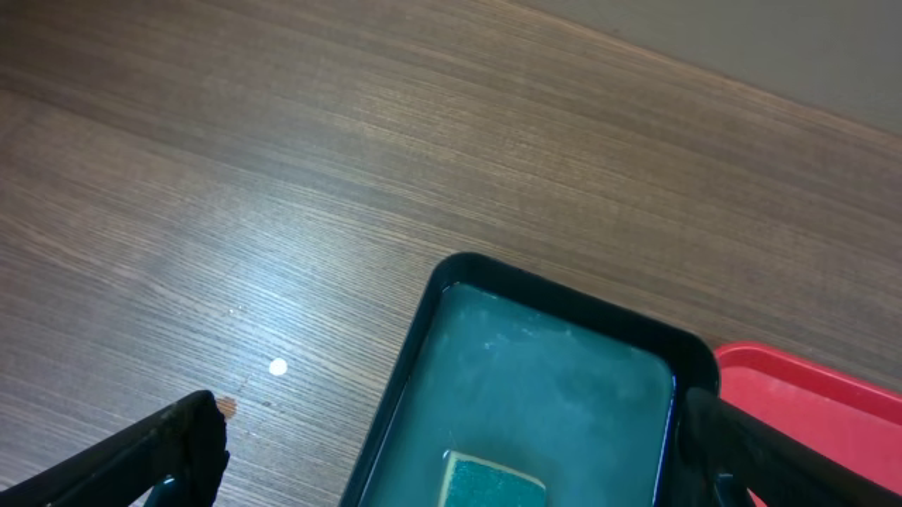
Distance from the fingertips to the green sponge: 7 inches.
